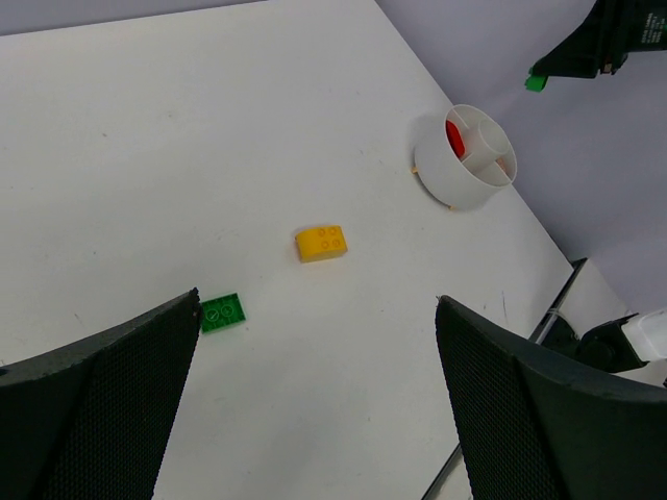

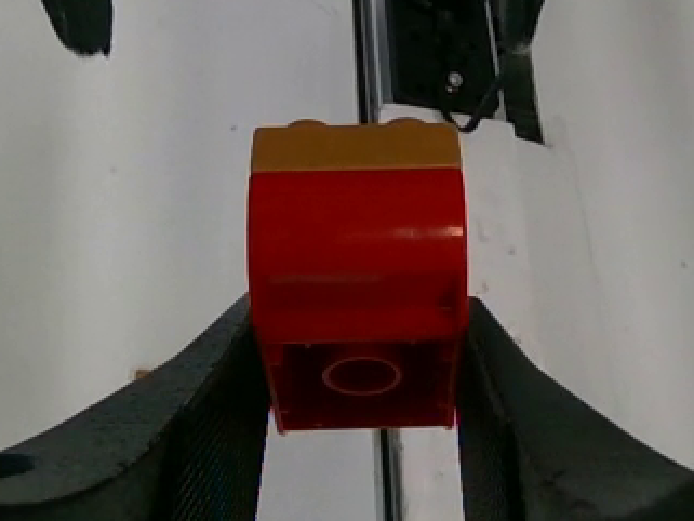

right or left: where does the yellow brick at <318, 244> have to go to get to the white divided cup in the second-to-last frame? right
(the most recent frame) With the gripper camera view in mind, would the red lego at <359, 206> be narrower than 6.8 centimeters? yes
